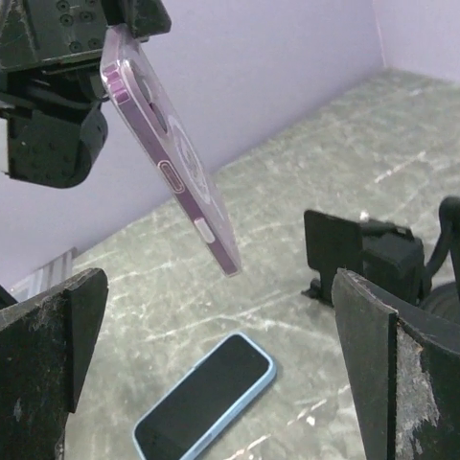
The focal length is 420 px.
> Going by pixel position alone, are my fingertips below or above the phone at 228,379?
Above.
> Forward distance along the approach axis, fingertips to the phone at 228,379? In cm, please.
6.9 cm forward.
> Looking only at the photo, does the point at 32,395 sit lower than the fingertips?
Yes.
